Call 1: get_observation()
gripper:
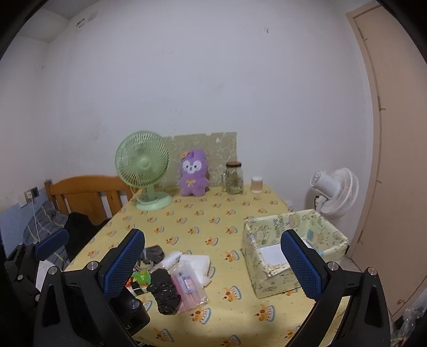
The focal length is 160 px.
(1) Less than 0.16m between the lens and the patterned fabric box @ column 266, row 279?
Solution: No
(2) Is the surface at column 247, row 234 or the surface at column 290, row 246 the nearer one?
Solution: The surface at column 290, row 246
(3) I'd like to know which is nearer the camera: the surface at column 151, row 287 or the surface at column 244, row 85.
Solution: The surface at column 151, row 287
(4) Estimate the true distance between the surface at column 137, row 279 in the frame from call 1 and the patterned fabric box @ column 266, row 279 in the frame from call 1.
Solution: 0.262m
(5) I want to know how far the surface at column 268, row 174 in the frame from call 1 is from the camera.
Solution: 0.862m
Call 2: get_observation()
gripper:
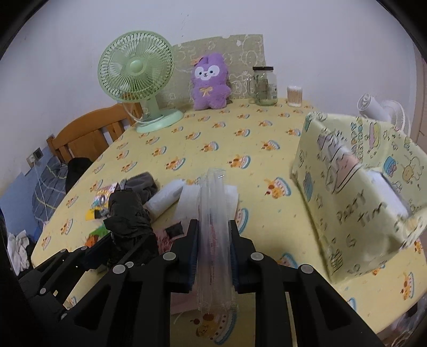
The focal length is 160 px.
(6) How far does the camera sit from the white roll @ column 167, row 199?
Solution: 0.211m
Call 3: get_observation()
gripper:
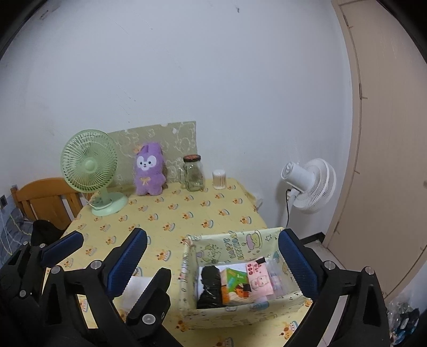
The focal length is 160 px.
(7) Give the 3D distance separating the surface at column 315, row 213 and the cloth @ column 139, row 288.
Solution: 1.234m
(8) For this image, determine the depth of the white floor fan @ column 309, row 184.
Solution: 0.689m
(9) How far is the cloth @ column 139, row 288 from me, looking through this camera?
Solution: 0.254m
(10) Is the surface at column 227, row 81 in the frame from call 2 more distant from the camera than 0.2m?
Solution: Yes
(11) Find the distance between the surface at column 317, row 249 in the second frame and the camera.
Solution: 0.137m
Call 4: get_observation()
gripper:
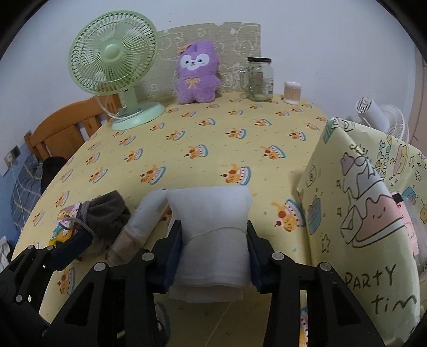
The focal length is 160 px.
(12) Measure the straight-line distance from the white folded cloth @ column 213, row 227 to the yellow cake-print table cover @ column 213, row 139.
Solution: 0.210m
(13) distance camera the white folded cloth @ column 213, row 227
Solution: 0.101m
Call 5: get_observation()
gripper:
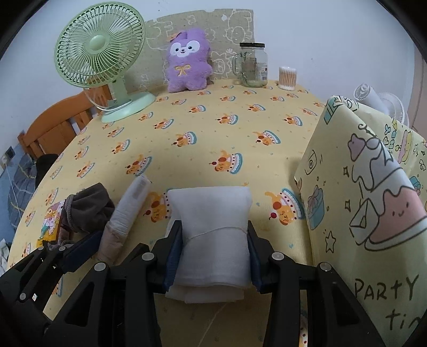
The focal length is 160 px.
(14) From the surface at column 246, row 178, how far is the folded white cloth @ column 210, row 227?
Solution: 0.087m
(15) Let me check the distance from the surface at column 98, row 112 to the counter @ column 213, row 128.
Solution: 0.601m
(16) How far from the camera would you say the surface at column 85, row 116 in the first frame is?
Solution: 0.737m
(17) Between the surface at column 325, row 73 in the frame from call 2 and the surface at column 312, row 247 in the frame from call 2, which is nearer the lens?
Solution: The surface at column 312, row 247 in the frame from call 2
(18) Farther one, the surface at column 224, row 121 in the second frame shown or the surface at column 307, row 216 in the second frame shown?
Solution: The surface at column 224, row 121 in the second frame shown
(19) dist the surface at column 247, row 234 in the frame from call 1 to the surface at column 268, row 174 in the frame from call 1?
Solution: 0.610m
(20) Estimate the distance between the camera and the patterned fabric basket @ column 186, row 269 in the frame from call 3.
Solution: 0.228m
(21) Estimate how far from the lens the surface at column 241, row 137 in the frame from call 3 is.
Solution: 0.757m
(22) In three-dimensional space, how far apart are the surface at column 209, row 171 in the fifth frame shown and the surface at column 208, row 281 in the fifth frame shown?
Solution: 0.127m
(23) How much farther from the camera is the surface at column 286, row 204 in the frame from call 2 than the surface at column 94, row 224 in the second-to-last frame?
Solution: 0.059m
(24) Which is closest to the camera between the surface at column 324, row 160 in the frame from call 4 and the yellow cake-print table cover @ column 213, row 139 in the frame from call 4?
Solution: The surface at column 324, row 160 in the frame from call 4
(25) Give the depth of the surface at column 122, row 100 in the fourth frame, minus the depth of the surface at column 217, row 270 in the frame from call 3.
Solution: 0.251m
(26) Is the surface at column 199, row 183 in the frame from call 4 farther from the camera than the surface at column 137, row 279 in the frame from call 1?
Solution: No
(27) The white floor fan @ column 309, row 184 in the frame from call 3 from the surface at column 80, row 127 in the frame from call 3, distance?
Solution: 1.158m
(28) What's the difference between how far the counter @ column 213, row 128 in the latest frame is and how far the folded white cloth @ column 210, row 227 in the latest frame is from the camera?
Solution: 0.149m
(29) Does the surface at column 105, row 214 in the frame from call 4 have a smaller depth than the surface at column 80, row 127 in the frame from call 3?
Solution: Yes
